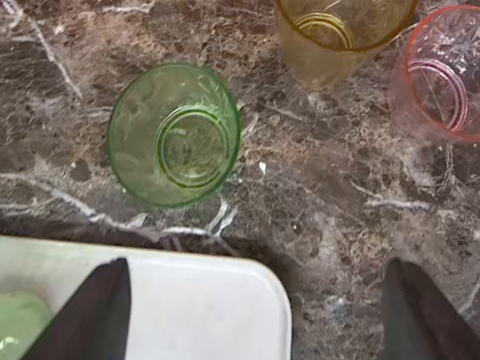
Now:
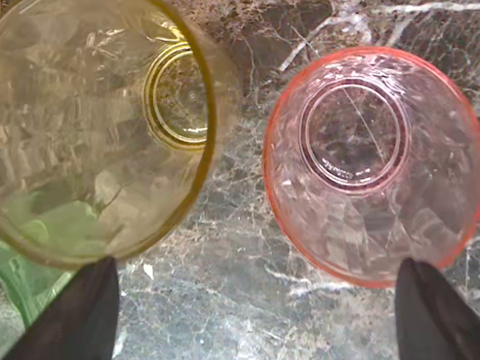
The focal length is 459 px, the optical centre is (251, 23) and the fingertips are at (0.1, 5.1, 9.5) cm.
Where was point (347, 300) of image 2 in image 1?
[408, 216]
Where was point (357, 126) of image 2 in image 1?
[428, 96]
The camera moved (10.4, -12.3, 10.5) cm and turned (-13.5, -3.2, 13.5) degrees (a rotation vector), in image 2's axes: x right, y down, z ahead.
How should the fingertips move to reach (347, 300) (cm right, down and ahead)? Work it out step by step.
In image 1: (408, 216)
Lens distortion: small
Corrected for the turn = (408, 216) rotated by (13.5, 3.2, -13.5) degrees = (454, 60)
Shift in y = 60 - 300 = -240 px
Pixels from centre = 60 - 23 = 37 px
Depth = (focal length * move down - pixels from centre * move ahead) / shift = (459 * (-12.3) - 37 * 10.5) / (-240) = (-5645.7 - 388.5) / (-240) = -6034.2 / (-240) = 25.1 cm
Right of the camera ≈ 5.3 cm
Down from the camera ≈ 14.1 cm
Offset = (right, down, depth) - fingertips = (5.3, 14.1, 25.1) - (0.1, 5.1, 9.5) = (5.2, 9.0, 15.6) cm
If I closed now, would that point be between the fingertips? no
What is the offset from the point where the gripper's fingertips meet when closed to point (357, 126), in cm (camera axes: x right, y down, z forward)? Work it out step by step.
In image 1: (428, 96)
Lens distortion: small
Corrected for the turn = (428, 96) rotated by (13.5, 3.2, -13.5) degrees = (458, -59)
Shift in y = -59 - 126 = -185 px
Pixels from centre = -59 - 23 = -82 px
Depth = (focal length * move down - pixels from centre * move ahead) / shift = (459 * (-12.3) - (-82) * 10.5) / (-185) = (-5645.7 - (-861)) / (-185) = -4784.7 / (-185) = 25.9 cm
Right of the camera ≈ 6.0 cm
Down from the camera ≈ 5.4 cm
Offset = (right, down, depth) - fingertips = (6.0, 5.4, 25.9) - (0.1, 5.1, 9.5) = (5.9, 0.3, 16.4) cm
If I closed now, would that point be between the fingertips? no
